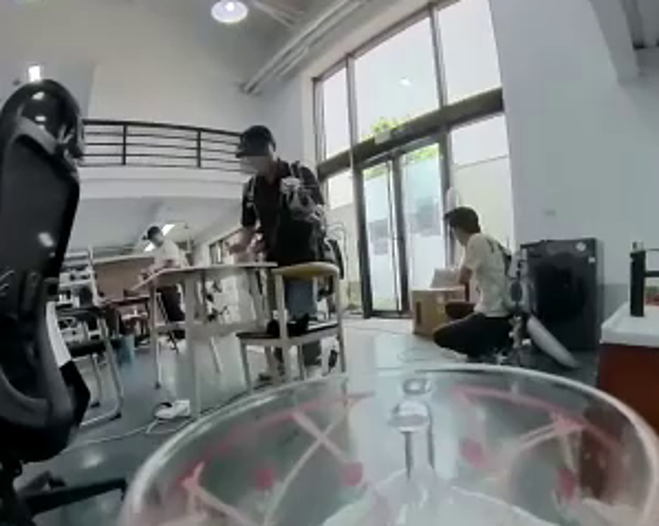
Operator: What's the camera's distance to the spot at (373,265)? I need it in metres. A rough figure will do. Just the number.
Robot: 5.23
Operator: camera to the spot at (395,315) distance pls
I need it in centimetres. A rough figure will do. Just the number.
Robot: 484
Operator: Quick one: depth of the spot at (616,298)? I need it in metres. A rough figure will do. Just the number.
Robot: 2.34
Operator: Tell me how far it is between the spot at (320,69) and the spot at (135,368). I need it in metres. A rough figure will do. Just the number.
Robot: 5.66
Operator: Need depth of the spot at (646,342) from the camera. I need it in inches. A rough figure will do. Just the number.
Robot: 17
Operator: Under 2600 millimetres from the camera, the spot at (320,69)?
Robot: No
